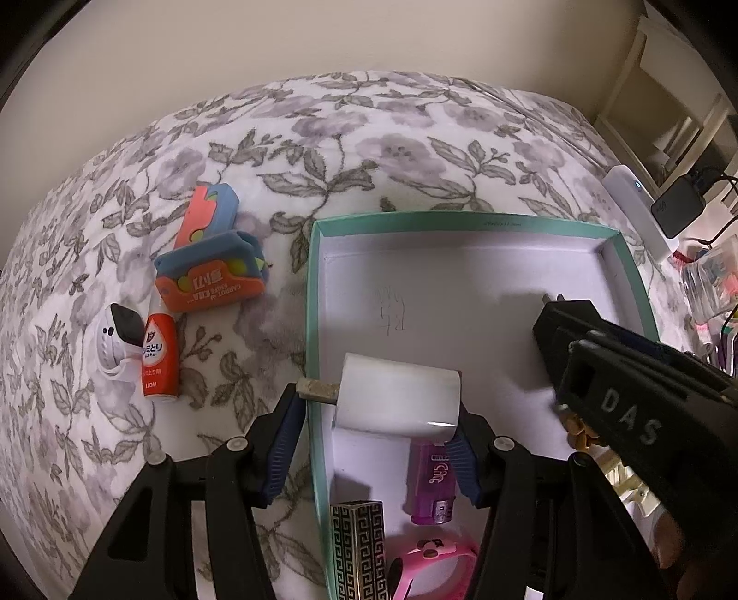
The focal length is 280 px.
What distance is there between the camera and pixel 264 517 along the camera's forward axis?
0.393ft

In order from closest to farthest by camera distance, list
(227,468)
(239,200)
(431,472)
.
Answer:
1. (227,468)
2. (431,472)
3. (239,200)

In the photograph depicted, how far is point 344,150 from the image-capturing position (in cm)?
20.8

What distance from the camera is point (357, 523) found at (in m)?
0.099

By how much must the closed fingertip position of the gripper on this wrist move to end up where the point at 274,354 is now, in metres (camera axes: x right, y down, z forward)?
(-0.052, -0.014, 0.022)

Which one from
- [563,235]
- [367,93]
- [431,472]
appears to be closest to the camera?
[431,472]

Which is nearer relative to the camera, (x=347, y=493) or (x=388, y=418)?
(x=388, y=418)

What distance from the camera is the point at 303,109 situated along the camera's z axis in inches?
9.35

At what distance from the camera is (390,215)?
5.80 inches

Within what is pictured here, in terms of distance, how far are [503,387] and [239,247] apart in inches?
6.44

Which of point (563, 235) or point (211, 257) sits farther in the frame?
point (563, 235)

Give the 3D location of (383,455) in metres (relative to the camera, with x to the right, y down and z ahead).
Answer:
(0.008, 0.070, 0.131)

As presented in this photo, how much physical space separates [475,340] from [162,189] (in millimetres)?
300

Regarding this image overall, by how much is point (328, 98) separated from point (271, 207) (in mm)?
176

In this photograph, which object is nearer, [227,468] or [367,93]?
[227,468]

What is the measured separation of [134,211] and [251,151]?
0.441ft

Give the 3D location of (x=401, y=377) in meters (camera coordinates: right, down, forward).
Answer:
(0.011, 0.020, 0.091)

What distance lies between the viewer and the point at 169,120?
0.862ft

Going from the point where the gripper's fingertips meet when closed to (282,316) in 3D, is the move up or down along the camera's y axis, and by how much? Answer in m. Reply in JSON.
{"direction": "up", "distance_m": 0.035}

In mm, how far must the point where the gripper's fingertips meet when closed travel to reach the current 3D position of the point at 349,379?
45

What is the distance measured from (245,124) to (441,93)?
0.228 m

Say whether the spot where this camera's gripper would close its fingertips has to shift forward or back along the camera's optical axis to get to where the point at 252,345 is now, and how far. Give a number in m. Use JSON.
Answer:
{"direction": "forward", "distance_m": 0.024}

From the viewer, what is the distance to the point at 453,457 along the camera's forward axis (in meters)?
0.090

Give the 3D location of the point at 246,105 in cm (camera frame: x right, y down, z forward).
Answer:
(-14.8, -25.7, 25.0)

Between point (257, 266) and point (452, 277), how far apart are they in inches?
4.47

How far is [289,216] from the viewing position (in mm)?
185

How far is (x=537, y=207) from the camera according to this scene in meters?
0.191
